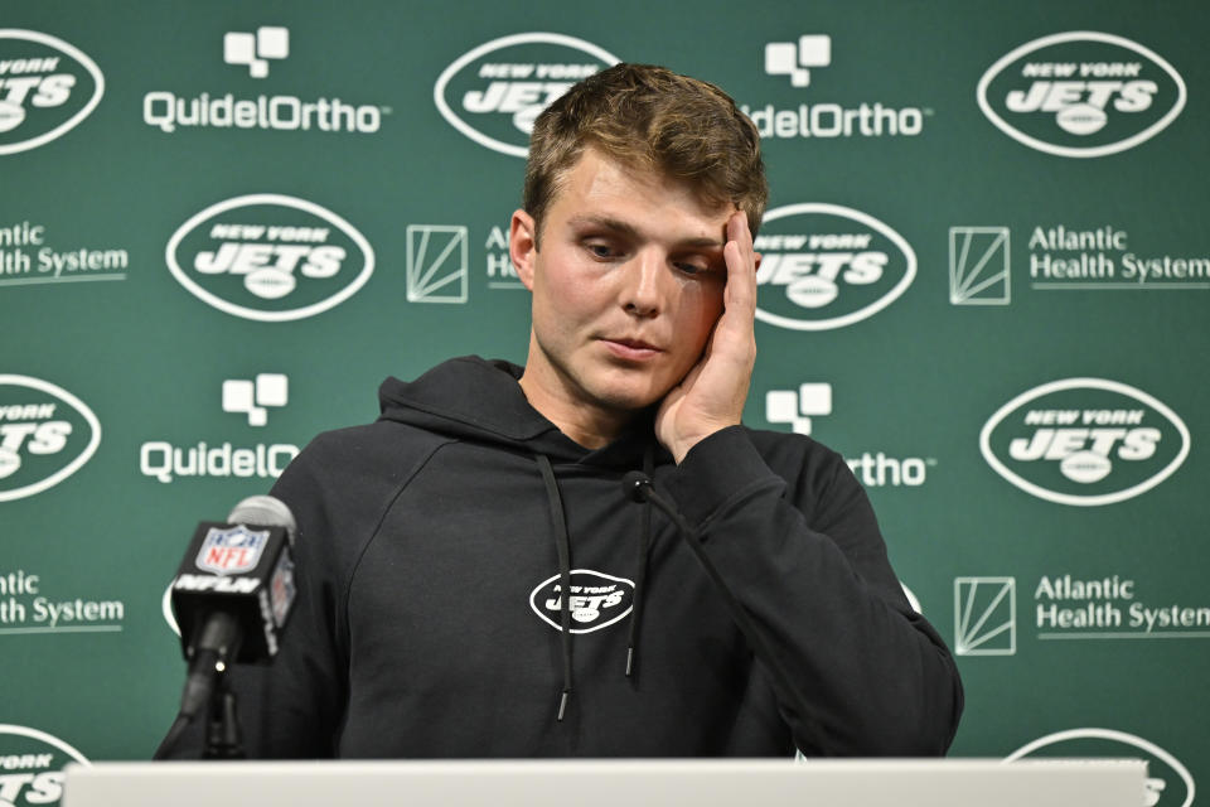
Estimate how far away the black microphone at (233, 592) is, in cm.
448.4
